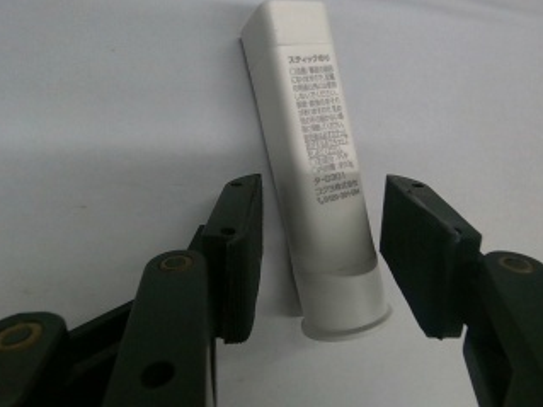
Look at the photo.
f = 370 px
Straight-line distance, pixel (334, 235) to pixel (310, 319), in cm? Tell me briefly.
That's roughly 2.7 centimetres.

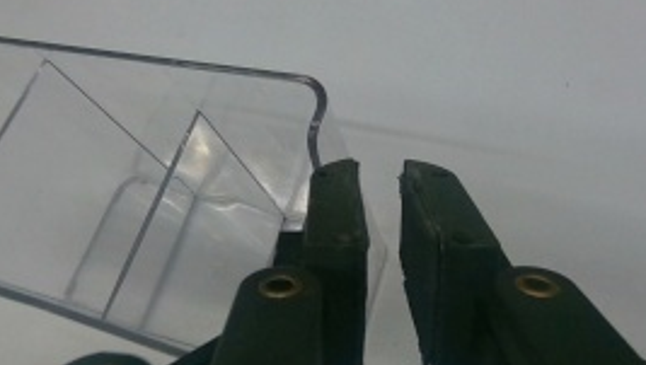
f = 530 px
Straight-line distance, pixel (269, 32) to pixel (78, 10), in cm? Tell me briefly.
That's roughly 12.4 centimetres.

